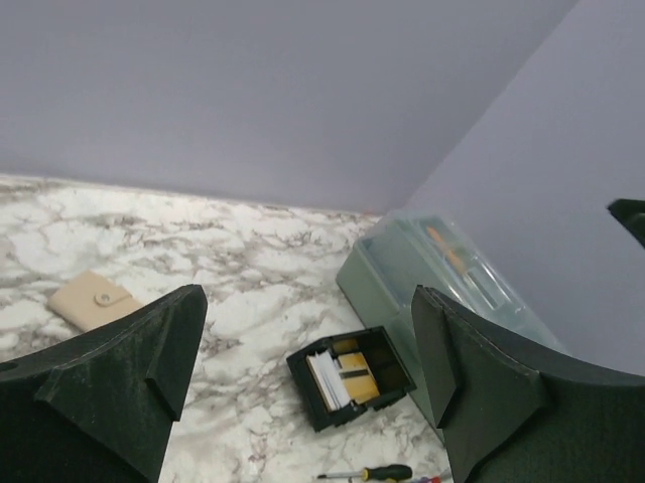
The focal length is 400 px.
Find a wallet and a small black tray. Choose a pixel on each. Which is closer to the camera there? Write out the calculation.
Wallet: at (91, 302), depth ≈ 54.5 cm
Small black tray: at (395, 382), depth ≈ 65.7 cm
Depths: 54.5 < 65.7
Closer to the camera: wallet
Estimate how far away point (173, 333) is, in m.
0.121
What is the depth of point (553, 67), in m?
0.825
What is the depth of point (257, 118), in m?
0.718
